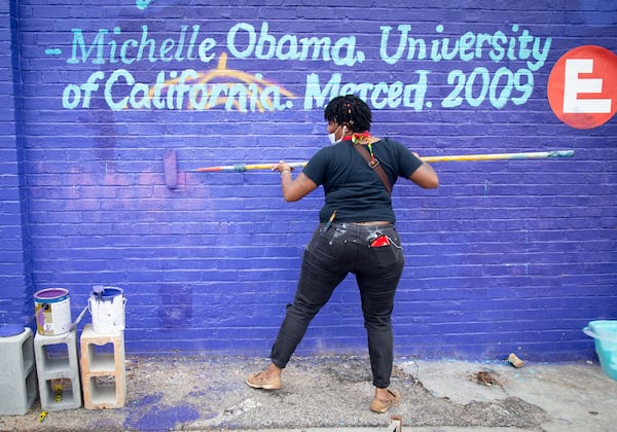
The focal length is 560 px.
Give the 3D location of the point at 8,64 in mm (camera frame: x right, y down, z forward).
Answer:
(-2044, -1034, 3840)

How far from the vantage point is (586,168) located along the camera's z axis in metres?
4.39

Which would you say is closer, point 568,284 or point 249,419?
point 249,419

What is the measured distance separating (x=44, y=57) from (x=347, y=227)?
2509 millimetres

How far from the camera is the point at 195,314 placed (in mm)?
4340

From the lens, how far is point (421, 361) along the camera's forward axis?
4.45 metres

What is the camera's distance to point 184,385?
13.0 feet

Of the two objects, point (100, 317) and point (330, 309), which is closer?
point (100, 317)

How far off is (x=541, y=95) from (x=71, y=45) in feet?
11.5

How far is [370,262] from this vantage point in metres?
3.35

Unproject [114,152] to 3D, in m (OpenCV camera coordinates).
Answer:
(-1.42, -0.46, 4.13)

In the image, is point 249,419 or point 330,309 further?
point 330,309

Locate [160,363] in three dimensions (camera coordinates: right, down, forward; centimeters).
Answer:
(-113, 113, 430)

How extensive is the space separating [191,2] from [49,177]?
5.36 ft

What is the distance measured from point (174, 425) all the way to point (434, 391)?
178 centimetres

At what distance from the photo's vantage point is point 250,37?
4102 mm

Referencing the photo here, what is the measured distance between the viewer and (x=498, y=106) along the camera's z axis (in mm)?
4301

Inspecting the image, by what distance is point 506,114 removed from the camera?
4309 millimetres

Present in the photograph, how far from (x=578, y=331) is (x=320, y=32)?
10.3 feet

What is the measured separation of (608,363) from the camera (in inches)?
165

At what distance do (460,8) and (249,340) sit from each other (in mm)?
2989
